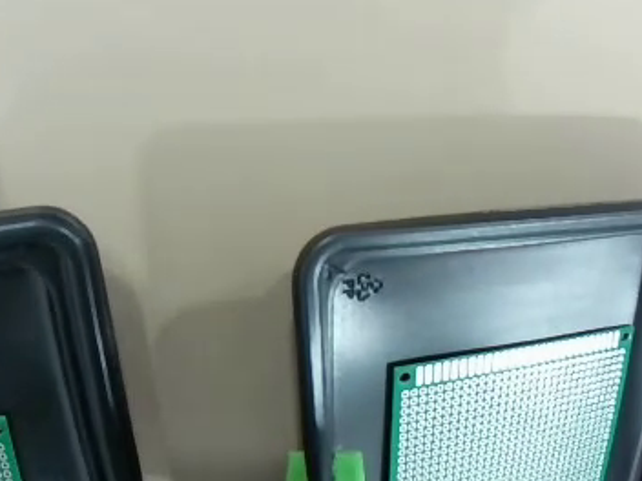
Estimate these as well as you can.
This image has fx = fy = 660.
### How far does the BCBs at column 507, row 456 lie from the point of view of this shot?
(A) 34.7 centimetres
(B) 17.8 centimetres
B

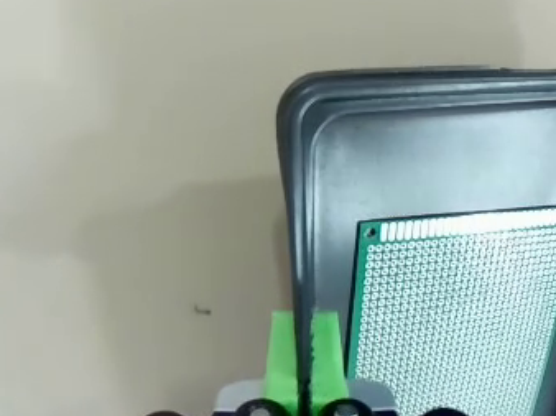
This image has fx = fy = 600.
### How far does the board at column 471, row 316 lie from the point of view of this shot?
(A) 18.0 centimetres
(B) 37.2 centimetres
A

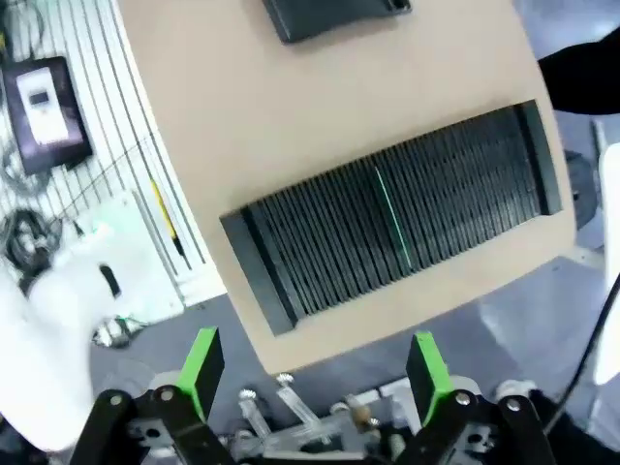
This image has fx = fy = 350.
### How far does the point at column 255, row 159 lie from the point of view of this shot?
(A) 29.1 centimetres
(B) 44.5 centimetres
B

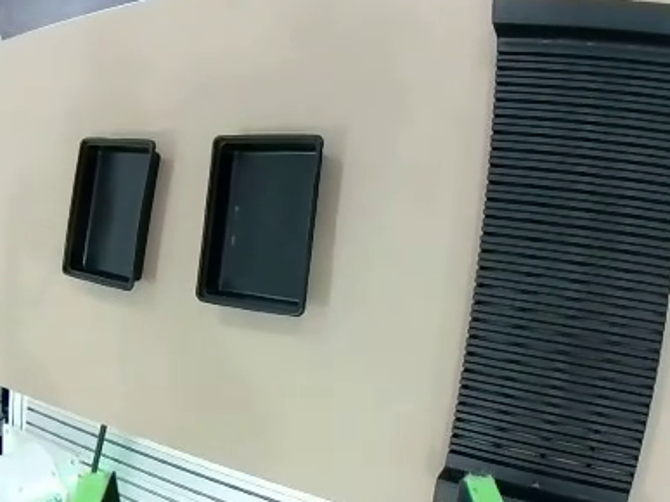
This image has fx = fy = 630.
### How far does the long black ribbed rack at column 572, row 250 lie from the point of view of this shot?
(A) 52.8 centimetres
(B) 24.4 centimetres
A

